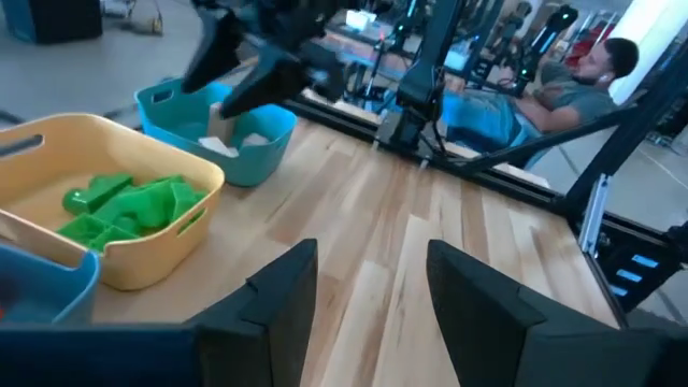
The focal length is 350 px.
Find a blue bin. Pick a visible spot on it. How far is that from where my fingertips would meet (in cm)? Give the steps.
Where the fingertips would meet: pixel (378, 257), depth ≈ 11.0 cm
Blue bin: pixel (173, 111), depth ≈ 55.4 cm
Forward = object depth - fingertip depth = 55.4 - 11.0 = 44.4 cm
Right of the fingertips ≈ -28.7 cm
Down from the fingertips ≈ -15.6 cm
Distance = sqrt(forward^2 + right^2 + down^2) = sqrt(44.4^2 + (-28.7)^2 + (-15.6)^2) = 55.1 cm
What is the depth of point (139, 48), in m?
3.125
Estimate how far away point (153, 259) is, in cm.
30.2
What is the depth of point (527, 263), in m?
0.533
